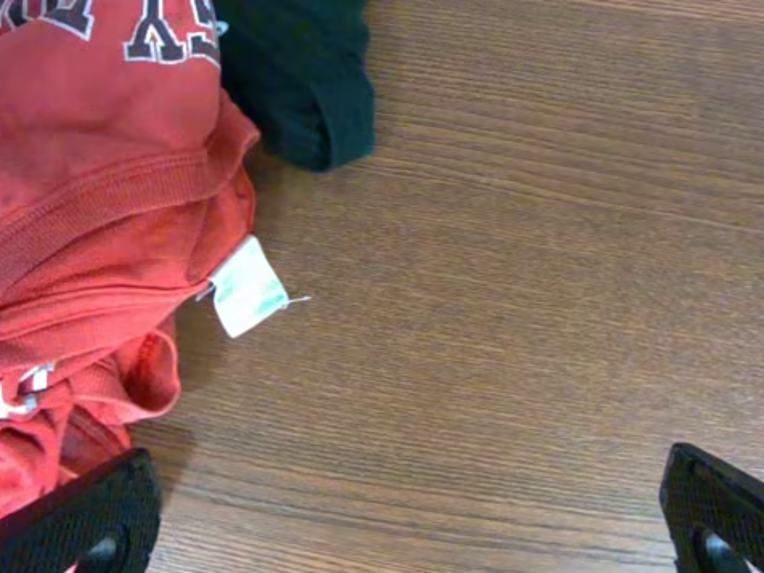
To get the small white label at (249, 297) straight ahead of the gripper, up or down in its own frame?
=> The gripper should go down.
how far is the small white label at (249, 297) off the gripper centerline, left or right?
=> 76 mm left.
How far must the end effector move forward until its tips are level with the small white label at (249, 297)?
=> 145 mm ahead.
